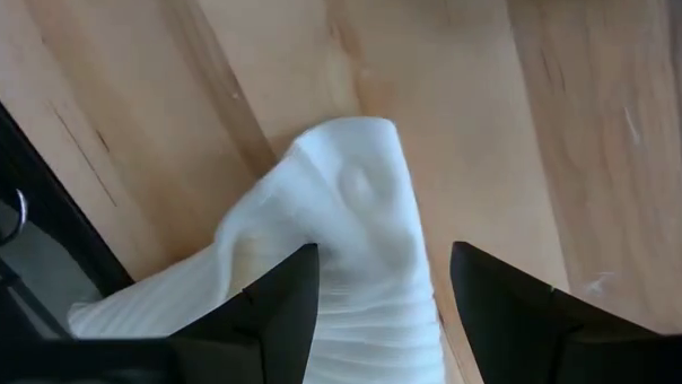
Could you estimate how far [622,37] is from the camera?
4.12 inches

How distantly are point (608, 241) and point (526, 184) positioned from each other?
0.126 ft

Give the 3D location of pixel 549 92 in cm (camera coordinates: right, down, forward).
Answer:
(6.7, -3.2, 11.4)

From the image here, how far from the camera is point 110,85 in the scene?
14.1 centimetres

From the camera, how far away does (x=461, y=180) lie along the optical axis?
5.19 inches

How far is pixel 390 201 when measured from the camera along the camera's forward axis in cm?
12.3

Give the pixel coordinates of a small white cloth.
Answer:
(349, 271)

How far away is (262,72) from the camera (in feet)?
0.43

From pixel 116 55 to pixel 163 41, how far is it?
0.78 inches

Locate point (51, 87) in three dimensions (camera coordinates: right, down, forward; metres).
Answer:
(-0.112, -0.040, 0.145)

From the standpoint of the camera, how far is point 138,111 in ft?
0.47

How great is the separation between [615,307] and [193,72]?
186 millimetres

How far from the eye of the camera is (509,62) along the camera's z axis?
114mm

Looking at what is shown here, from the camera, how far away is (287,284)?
3.02 inches

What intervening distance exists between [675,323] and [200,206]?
19.6 cm

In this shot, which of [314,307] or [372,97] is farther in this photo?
[372,97]

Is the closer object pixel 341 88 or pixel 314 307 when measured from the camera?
pixel 314 307
